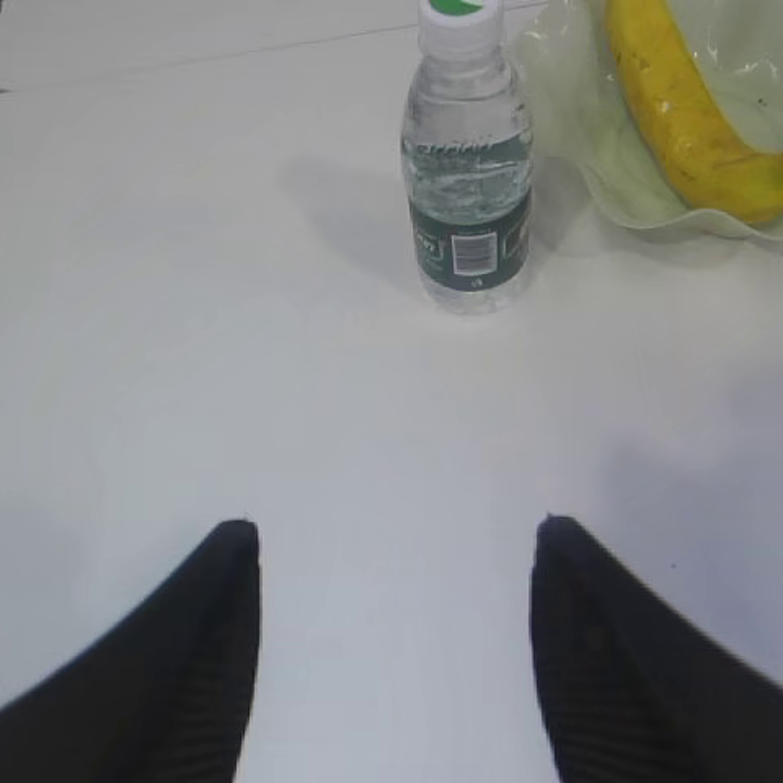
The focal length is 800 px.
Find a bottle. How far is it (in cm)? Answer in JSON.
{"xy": [467, 121], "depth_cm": 32.2}
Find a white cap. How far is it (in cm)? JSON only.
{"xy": [455, 28], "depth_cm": 28.6}
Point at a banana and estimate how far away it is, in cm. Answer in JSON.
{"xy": [713, 170], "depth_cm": 40.3}
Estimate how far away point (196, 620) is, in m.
0.088
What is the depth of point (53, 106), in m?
0.556
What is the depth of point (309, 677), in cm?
34.6
